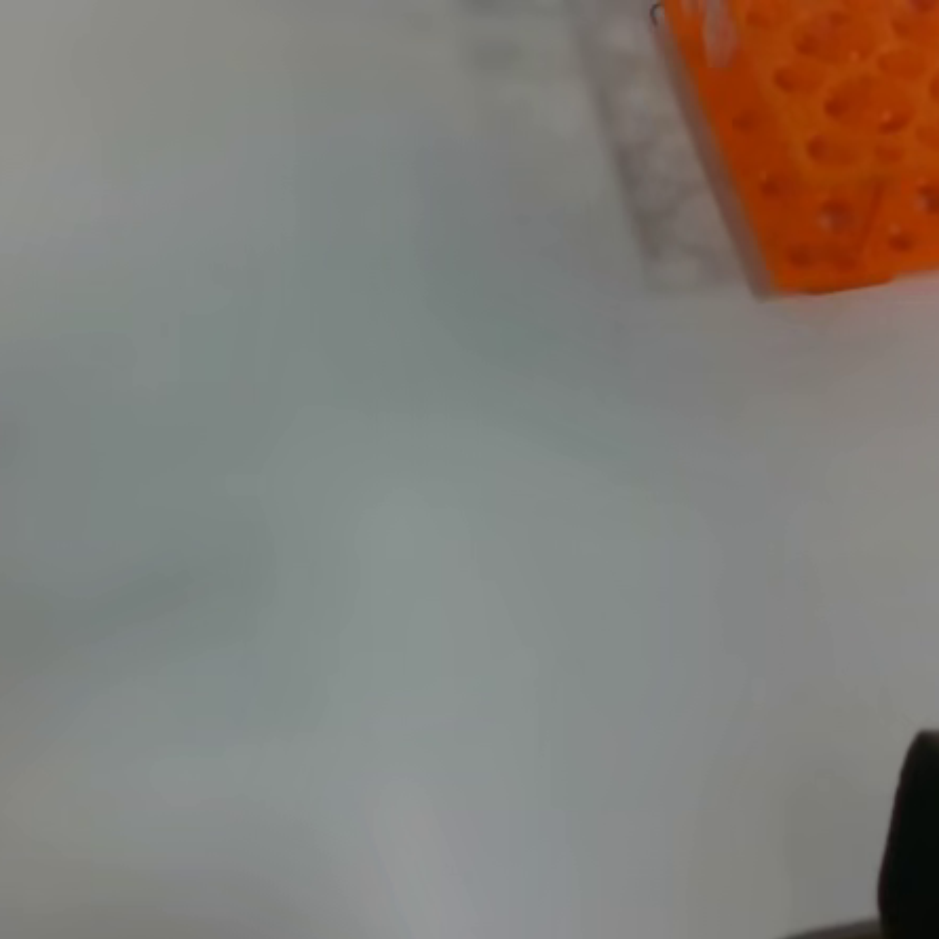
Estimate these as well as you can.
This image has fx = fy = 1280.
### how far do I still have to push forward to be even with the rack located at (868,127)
About 0.286 meters.

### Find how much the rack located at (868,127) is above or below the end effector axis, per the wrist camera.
Up: 0.032 meters.

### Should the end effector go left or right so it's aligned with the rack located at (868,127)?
Right.

